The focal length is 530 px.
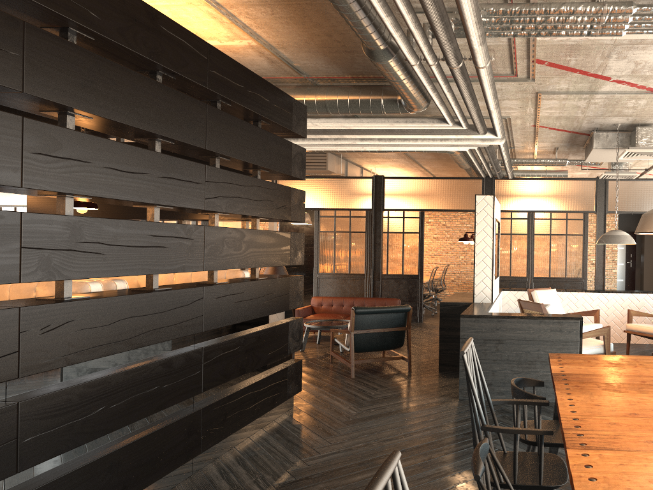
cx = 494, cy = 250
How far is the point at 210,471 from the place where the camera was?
11.2 ft

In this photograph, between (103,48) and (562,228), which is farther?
(562,228)

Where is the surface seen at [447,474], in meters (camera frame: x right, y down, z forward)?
(-0.30, 1.45, 3.44)

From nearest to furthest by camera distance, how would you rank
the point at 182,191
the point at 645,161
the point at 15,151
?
the point at 15,151
the point at 182,191
the point at 645,161

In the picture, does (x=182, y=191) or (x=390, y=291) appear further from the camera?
(x=390, y=291)

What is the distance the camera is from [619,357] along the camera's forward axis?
3.36 meters

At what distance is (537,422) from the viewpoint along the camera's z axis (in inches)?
109

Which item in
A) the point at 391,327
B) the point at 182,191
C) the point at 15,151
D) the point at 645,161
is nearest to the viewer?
the point at 15,151

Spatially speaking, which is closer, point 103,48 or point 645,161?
point 103,48

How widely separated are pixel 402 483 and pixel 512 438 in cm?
315

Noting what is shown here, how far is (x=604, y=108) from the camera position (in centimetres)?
608

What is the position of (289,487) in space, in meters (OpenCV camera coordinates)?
(-1.24, 1.44, 3.22)

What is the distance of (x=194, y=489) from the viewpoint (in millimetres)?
3170

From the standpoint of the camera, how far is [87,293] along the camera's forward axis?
2755mm

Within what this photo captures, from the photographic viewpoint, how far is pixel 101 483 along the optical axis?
2578 millimetres

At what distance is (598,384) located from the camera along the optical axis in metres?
2.68

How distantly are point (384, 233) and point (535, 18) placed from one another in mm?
7727

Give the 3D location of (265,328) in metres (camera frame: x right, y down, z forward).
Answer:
(-1.81, 0.61, 4.18)

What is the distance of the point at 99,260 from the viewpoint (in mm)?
2541

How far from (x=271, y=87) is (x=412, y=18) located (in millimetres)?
1824

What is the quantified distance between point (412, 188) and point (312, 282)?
8795mm

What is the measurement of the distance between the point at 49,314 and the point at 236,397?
1.67 m

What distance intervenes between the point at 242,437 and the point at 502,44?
11.8 ft
